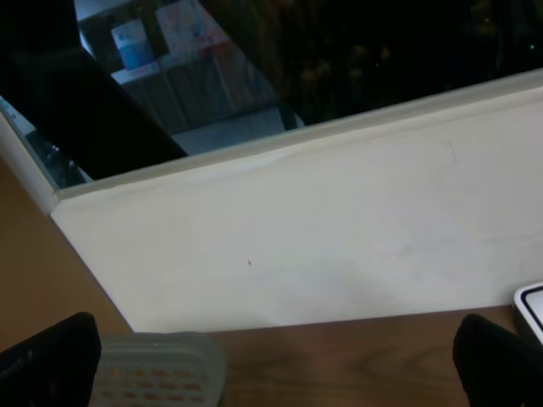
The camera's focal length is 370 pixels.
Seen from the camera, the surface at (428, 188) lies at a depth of 21 in.
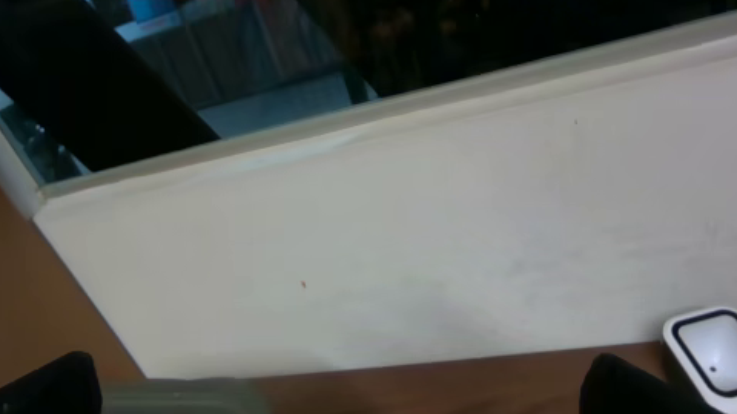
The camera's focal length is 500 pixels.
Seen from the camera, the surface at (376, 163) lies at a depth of 22 in.
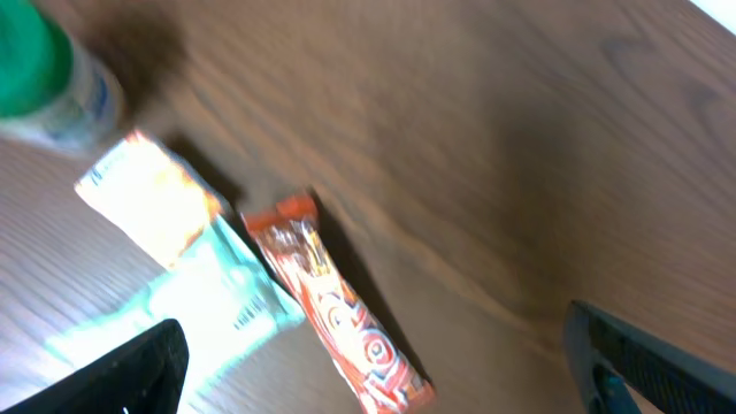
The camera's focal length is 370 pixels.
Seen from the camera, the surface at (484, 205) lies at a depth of 12 in.
